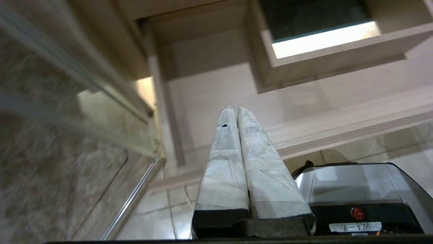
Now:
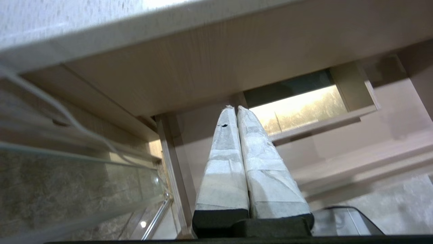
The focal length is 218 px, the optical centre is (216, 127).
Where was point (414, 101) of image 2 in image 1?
out of view
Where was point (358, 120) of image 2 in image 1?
[402, 57]
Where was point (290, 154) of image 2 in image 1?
[314, 95]
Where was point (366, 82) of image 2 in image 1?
out of view
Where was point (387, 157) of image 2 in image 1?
out of view
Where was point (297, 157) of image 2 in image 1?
[323, 99]
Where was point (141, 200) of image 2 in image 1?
[120, 137]
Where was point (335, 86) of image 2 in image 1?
[371, 21]
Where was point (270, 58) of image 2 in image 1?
out of view
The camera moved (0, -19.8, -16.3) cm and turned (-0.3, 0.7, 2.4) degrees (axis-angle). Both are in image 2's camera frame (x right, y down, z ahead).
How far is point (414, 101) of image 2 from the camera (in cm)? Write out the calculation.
Same point in image 1: out of view, so can't triangulate
Depth: about 79.6 cm
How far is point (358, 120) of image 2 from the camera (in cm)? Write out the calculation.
Same point in image 1: (402, 57)
Lens distortion: small
With the camera's turn undone = (402, 57) rotated by (0.3, -0.7, -2.4) degrees = (395, 49)
Shift in y = 49 - 120 = -71 px
Pixels from centre = 49 - 127 = -78 px
Depth = (focal length * move down - pixels from centre * move ahead) / shift = (218 * (-19.8) - (-78) * (-16.3)) / (-71) = (-4316.4 - 1271.4) / (-71) = -5587.8 / (-71) = 78.7 cm
